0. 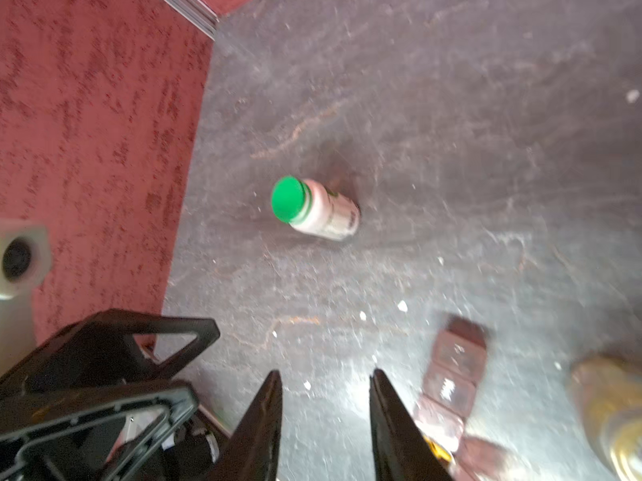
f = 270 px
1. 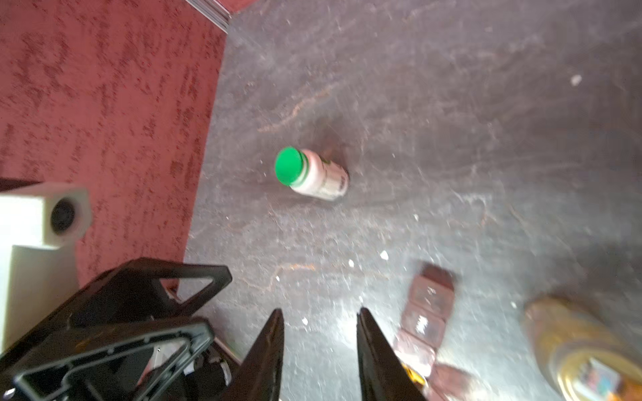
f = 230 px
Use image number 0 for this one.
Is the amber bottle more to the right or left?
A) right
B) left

A

